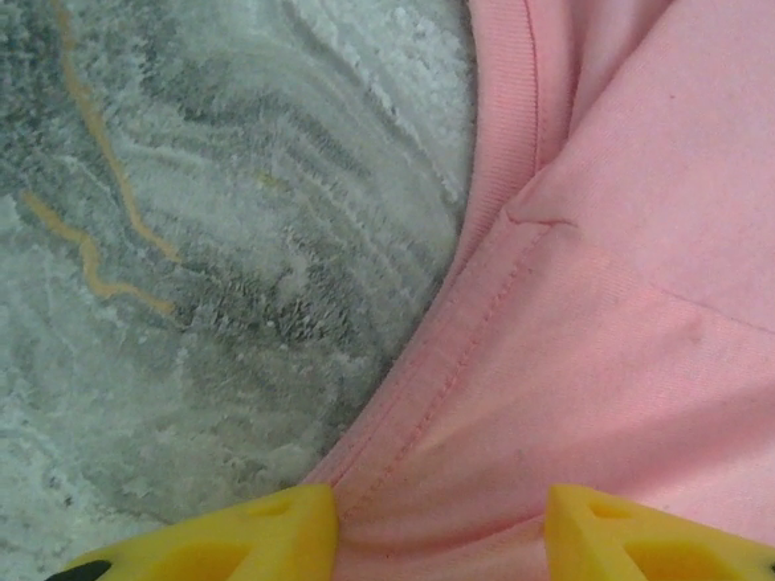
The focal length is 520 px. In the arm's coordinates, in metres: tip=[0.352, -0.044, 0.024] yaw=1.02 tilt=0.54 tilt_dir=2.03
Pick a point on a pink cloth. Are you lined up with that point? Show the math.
Pink cloth: pixel (631, 336)
Where the gripper would land: (425, 499)
Gap right in the picture ≈ 0.044 m
Gap up in the picture ≈ 0.031 m
Picture right, in the arm's axes = (cos(yaw), sin(yaw)) = (cos(1.02), sin(1.02)) = (0.523, 0.852)
Picture up, in the arm's axes = (-sin(yaw), cos(yaw)) = (-0.852, 0.523)
Move = gap right · picture right + gap up · picture up = 0.044 · (0.523, 0.852) + 0.031 · (-0.852, 0.523) = (-0.003, 0.054) m
New position = tip + move = (0.352, -0.044) + (-0.003, 0.054) = (0.349, 0.010) m
Distance to move = √((-0.003)² + 0.054²) = 0.054 m
Lined up (within 0.02 m)? 0.054 ≥ 0.02, so no
